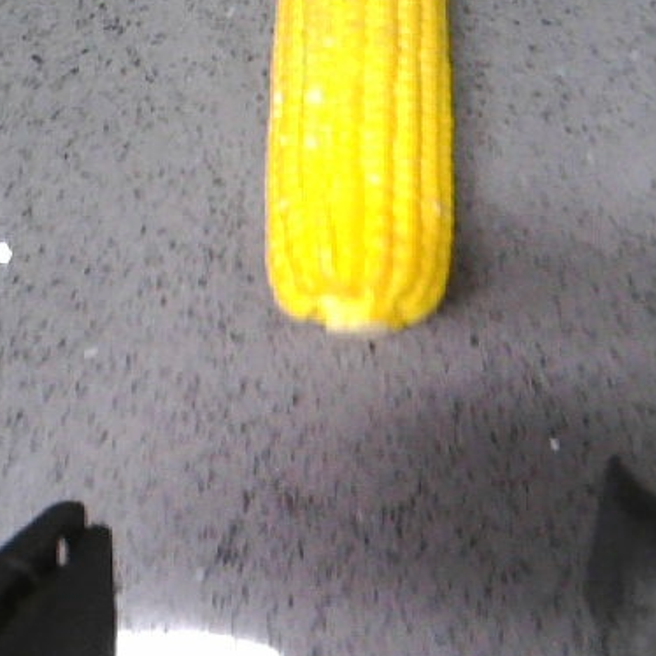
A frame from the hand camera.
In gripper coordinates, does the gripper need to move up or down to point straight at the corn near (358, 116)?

Up.

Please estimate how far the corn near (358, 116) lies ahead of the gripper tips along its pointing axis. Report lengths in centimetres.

13 cm.

